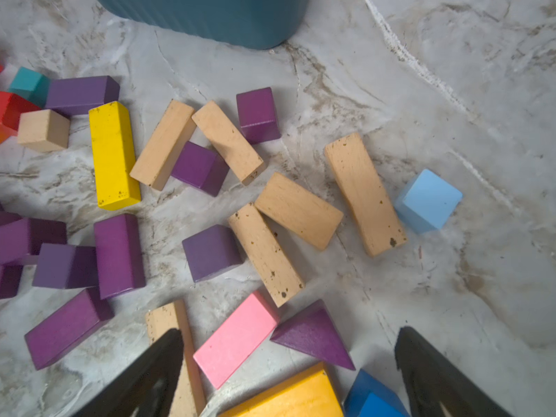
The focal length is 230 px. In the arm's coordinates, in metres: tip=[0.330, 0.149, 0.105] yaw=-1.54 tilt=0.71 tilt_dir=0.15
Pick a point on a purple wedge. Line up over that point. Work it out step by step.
Purple wedge: pixel (314, 339)
Going straight down, the gripper lands at: (302, 309)
Error right in the picture ≈ 0.008 m
Error up in the picture ≈ -0.014 m
Picture right, in the arm's axes = (cos(yaw), sin(yaw)) = (cos(-1.54), sin(-1.54)) = (0.031, -1.000)
Picture up, in the arm's axes = (-sin(yaw), cos(yaw)) = (1.000, 0.031)
Move = error right × picture right + error up × picture up = 0.008 × (0.031, -1.000) + (-0.014) × (1.000, 0.031) = (-0.014, -0.008) m
Goal = tip + move = (0.330, 0.149) + (-0.014, -0.008) = (0.316, 0.141) m
Length of the move = √((-0.014)² + (-0.008)²) = 0.016 m
Lined up before moving (within 0.02 m)? 0.016 < 0.02, so yes
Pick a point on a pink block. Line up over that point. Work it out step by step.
Pink block: pixel (236, 339)
Going straight down, the gripper lands at: (302, 309)
Error right in the picture ≈ -0.048 m
Error up in the picture ≈ -0.020 m
Picture right, in the arm's axes = (cos(yaw), sin(yaw)) = (cos(-1.54), sin(-1.54)) = (0.031, -1.000)
Picture up, in the arm's axes = (-sin(yaw), cos(yaw)) = (1.000, 0.031)
Move = error right × picture right + error up × picture up = -0.048 × (0.031, -1.000) + (-0.020) × (1.000, 0.031) = (-0.021, 0.047) m
Goal = tip + move = (0.330, 0.149) + (-0.021, 0.047) = (0.309, 0.196) m
Length of the move = √((-0.021)² + 0.047²) = 0.051 m
Lined up before moving (within 0.02 m)? 0.051 ≥ 0.02, so no
